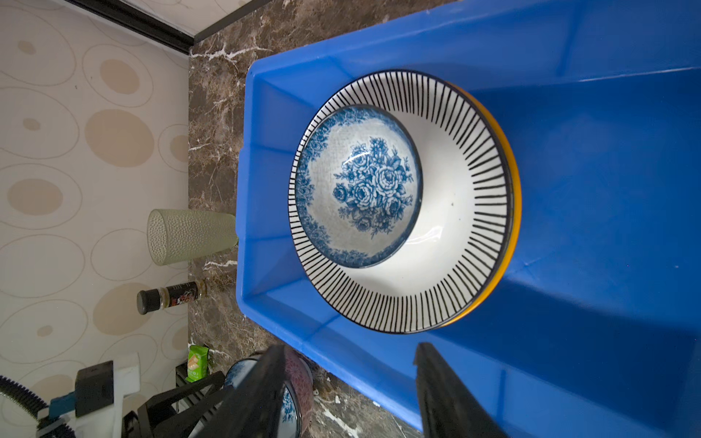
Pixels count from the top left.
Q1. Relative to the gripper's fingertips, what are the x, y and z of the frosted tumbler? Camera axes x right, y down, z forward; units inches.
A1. (-9.5, -1.0, 10.5)

